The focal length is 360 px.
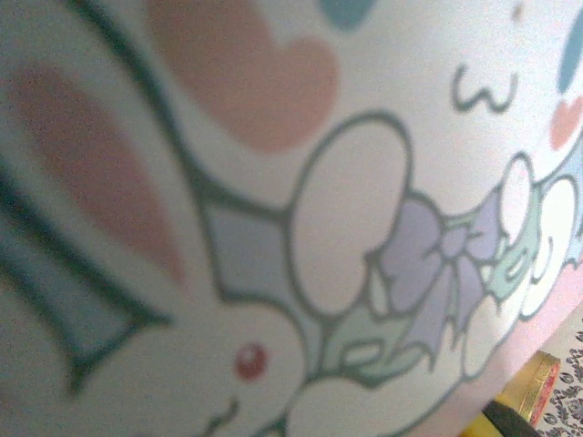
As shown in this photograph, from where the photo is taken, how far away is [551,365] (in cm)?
38.7

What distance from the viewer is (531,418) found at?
0.378 meters

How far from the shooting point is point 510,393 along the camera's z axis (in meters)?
0.383

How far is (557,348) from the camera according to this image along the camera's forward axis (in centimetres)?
49.2

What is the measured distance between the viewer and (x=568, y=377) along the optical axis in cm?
47.7

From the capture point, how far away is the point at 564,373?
0.481 metres
